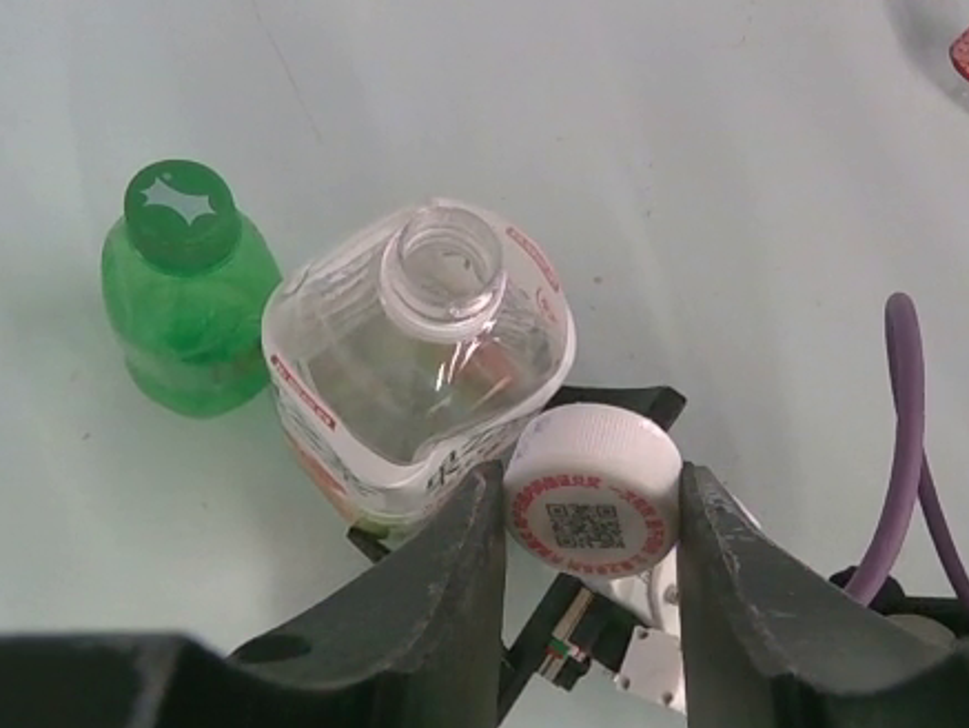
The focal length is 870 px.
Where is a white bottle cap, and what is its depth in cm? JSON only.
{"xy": [590, 480], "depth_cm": 13.5}
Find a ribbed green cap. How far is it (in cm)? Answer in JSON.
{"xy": [182, 218], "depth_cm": 25.0}
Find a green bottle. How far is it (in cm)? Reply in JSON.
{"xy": [187, 263], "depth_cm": 26.1}
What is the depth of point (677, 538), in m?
0.143
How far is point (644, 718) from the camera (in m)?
0.423
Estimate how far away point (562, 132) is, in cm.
49.6
